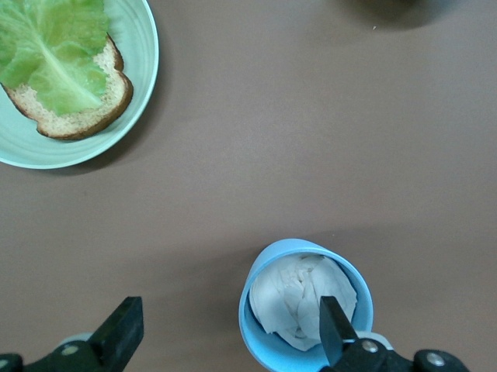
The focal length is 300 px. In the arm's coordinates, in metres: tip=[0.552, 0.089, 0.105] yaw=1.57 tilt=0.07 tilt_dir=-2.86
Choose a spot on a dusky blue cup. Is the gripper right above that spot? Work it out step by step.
Dusky blue cup: pixel (272, 352)
Where the gripper would land: (242, 255)
Error right in the image ≈ 0.022 m
Error up in the image ≈ -0.044 m
Image right, in the arm's axes = (cos(yaw), sin(yaw)) = (cos(1.57), sin(1.57)) = (0.001, 1.000)
Image up, in the arm's axes = (-sin(yaw), cos(yaw)) = (-1.000, 0.001)
Move = error right × image right + error up × image up = 0.022 × (0.001, 1.000) + (-0.044) × (-1.000, 0.001) = (0.044, 0.022) m
New position = tip + move = (0.552, 0.089) + (0.044, 0.022) = (0.596, 0.111) m
Length of the move = √(0.044² + 0.022²) = 0.049 m
Lined up (within 0.02 m)? 0.049 ≥ 0.02, so no
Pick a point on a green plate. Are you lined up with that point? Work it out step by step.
Green plate: pixel (25, 149)
Where the gripper would land: (242, 255)
Error right in the image ≈ -0.193 m
Error up in the image ≈ 0.100 m
Image right, in the arm's axes = (cos(yaw), sin(yaw)) = (cos(1.57), sin(1.57)) = (0.001, 1.000)
Image up, in the arm's axes = (-sin(yaw), cos(yaw)) = (-1.000, 0.001)
Move = error right × image right + error up × image up = -0.193 × (0.001, 1.000) + 0.100 × (-1.000, 0.001) = (-0.100, -0.193) m
New position = tip + move = (0.552, 0.089) + (-0.100, -0.193) = (0.452, -0.104) m
Length of the move = √((-0.100)² + (-0.193)²) = 0.217 m
Lined up (within 0.02 m)? 0.217 ≥ 0.02, so no
